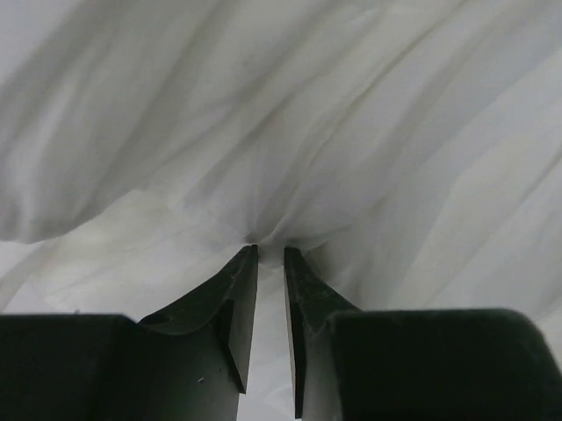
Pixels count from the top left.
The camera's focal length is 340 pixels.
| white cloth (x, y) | <289, 132> |
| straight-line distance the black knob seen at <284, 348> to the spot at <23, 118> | not visible |
